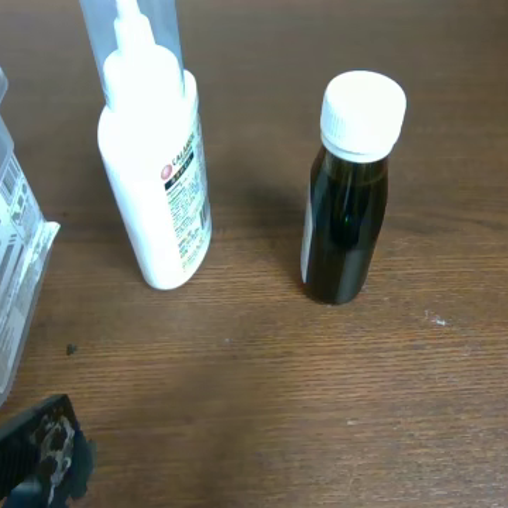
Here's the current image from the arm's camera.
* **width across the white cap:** 3 cm
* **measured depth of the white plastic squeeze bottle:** 18 cm
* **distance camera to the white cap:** 16 cm
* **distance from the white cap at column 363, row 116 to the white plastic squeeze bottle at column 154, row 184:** 8 cm
